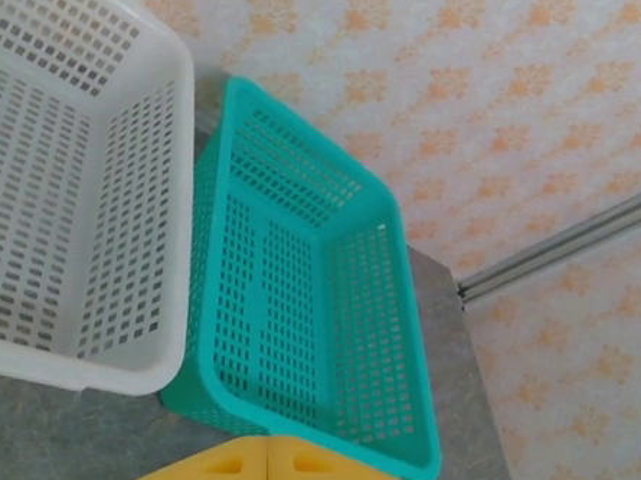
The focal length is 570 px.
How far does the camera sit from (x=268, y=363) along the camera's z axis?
54.5cm

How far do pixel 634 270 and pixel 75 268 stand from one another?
79.7 centimetres

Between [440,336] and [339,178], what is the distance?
318 millimetres

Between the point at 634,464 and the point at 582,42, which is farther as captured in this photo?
the point at 634,464

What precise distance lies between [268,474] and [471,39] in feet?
2.014

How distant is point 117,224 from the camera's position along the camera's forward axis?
43.2 centimetres

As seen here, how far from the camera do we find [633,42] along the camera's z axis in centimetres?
65.0

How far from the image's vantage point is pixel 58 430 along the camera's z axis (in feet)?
1.197

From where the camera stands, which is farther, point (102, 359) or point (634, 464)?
point (634, 464)

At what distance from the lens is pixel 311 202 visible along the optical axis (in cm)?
68.0

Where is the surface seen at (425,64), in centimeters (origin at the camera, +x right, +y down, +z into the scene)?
(11.3, -19.0, 63.2)

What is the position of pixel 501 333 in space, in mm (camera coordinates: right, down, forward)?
(304, 159, 988)

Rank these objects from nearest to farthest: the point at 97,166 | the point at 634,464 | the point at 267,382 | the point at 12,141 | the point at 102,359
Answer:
the point at 102,359 < the point at 12,141 < the point at 97,166 < the point at 267,382 < the point at 634,464

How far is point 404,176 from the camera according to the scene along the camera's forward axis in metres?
0.783

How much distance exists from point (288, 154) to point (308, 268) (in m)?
0.136

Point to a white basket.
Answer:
(180, 166)

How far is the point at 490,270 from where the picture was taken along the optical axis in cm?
101.1

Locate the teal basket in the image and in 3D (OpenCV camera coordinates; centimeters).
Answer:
(418,353), at (9.4, 11.0, 55.8)

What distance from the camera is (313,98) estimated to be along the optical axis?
647 millimetres
